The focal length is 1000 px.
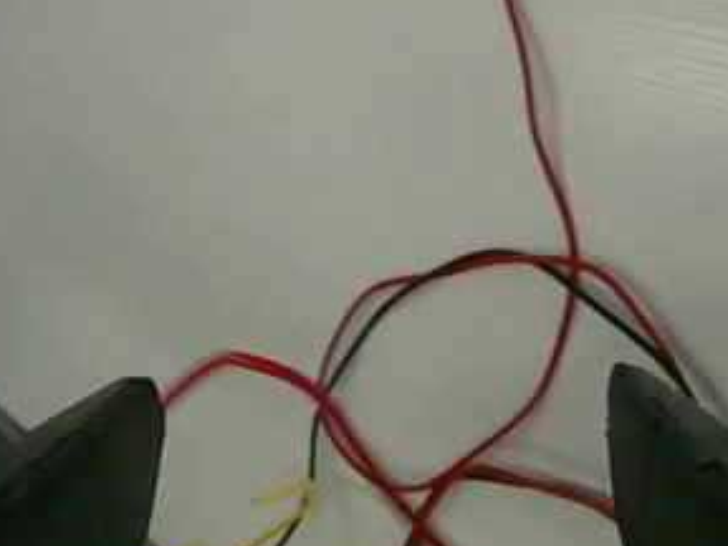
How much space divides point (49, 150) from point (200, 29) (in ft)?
0.569

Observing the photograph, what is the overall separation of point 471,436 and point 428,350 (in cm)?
4.0

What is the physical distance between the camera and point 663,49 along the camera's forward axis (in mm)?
331

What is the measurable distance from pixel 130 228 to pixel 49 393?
0.482 feet

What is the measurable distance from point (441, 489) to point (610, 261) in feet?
0.409

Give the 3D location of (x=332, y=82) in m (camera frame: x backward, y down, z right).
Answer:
(-0.449, -0.086, -0.014)

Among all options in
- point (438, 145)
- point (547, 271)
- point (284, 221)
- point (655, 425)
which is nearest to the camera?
point (655, 425)

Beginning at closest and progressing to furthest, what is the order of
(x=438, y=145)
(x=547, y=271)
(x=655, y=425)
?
(x=655, y=425)
(x=547, y=271)
(x=438, y=145)

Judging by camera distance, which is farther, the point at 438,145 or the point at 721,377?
the point at 438,145

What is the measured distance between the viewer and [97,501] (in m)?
0.120

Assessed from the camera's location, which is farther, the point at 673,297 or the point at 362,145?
the point at 362,145

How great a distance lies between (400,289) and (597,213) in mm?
102

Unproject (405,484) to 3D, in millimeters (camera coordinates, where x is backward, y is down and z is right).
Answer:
(-427, 90, 18)

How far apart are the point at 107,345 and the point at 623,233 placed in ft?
1.166

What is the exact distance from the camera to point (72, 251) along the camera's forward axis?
2.048 ft

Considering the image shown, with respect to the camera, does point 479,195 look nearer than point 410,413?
Yes

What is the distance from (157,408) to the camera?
14.9 centimetres

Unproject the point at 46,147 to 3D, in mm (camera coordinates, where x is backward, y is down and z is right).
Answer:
(-643, -79, -200)

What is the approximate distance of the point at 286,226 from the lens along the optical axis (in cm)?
47.7

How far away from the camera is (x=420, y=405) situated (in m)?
0.418

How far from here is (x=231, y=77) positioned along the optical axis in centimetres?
50.3

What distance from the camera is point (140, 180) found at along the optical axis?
1.858ft

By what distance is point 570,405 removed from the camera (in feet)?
1.197
